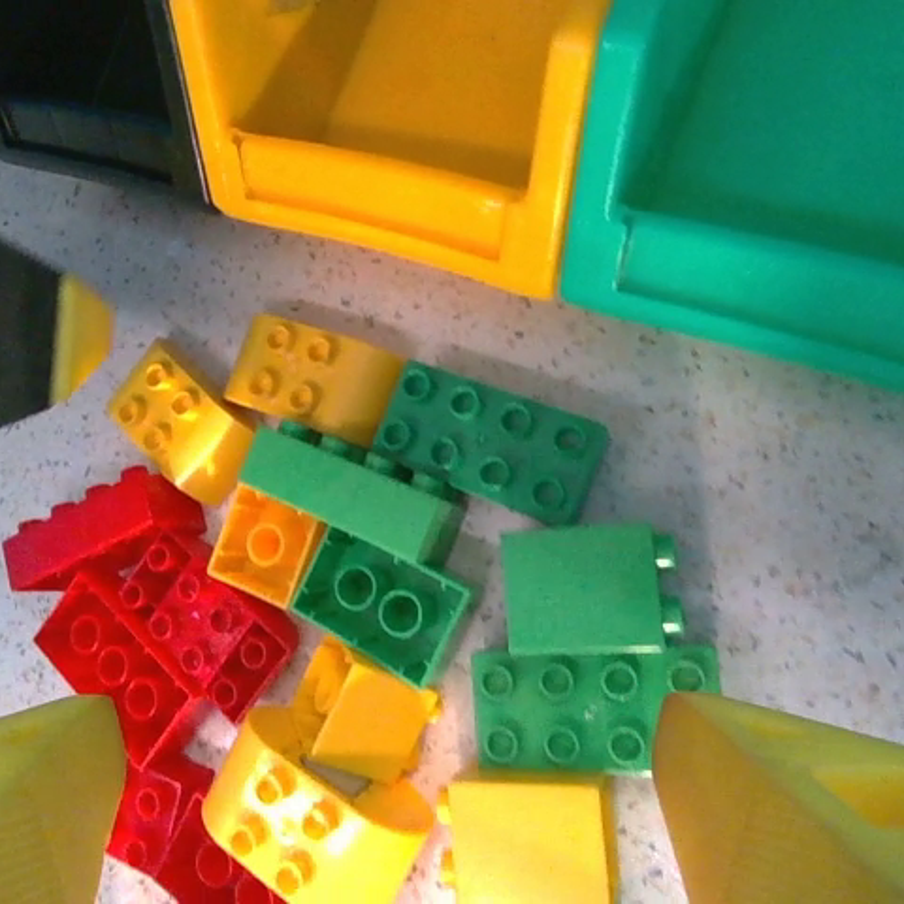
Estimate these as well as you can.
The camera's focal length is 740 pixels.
Determine whether the gripper is lined up with the green brick @ column 579, row 707 to a tolerance of 0.05 metres. No.
How far in front of the end effector tip, along its axis, is the green brick @ column 579, row 707? [m] Roughly 0.077 metres.
